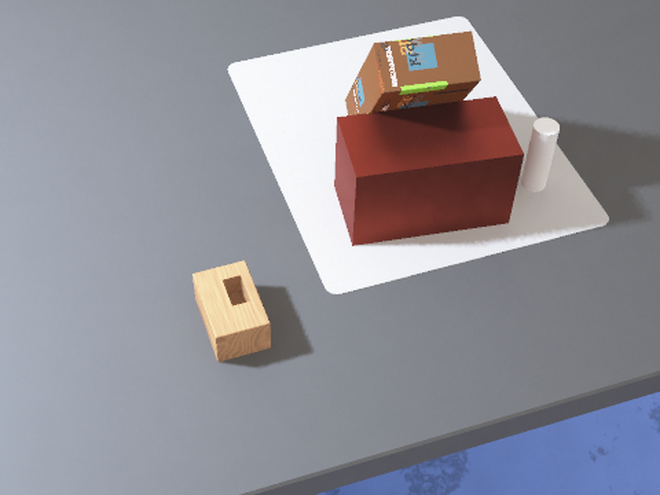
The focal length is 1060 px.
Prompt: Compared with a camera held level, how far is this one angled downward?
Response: 49°

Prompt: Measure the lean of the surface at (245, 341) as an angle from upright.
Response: 0°

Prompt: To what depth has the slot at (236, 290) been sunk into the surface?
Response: 18 mm

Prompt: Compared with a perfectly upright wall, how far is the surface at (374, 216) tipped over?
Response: 0°

